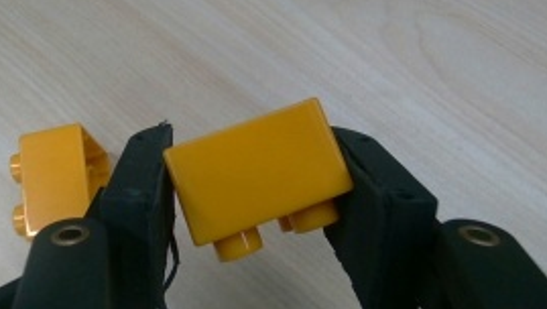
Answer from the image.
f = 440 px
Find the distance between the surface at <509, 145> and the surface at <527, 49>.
0.041m
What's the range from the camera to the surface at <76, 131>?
0.125m
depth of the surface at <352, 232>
0.088m
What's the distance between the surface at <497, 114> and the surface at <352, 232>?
0.110m
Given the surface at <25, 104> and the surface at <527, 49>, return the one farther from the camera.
the surface at <527, 49>
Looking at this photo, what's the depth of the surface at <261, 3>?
0.179m
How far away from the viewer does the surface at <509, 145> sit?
0.169m
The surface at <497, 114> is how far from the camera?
0.172m
